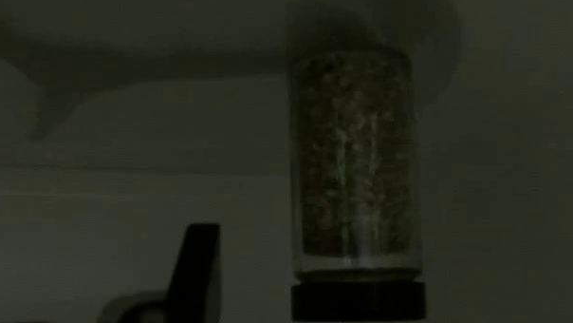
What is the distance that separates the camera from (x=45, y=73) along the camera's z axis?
0.260 m

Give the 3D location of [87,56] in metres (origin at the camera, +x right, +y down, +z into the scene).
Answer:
(-0.070, -0.037, 0.243)

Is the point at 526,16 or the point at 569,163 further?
the point at 569,163

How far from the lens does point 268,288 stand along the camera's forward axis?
44.9cm

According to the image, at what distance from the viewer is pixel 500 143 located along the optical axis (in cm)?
31.2

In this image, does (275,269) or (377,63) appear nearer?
(377,63)

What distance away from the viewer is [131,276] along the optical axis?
0.424 metres

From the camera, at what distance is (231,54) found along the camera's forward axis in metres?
0.242

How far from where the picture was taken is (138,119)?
12.63 inches

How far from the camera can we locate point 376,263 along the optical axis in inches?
8.43

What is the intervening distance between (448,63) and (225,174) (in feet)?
0.754

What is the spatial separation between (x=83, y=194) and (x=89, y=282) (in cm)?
5.4

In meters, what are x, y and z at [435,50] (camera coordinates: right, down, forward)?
(0.050, -0.037, 0.236)

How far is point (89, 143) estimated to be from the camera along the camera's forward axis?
367mm

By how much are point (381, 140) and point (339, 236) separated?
3.3 centimetres

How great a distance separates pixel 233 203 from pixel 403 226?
24.2 cm

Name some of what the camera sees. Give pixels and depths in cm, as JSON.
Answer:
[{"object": "spice bottle", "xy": [357, 158], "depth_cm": 21.9}]

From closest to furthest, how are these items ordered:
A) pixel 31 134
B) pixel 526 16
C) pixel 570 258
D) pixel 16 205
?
pixel 526 16
pixel 570 258
pixel 31 134
pixel 16 205
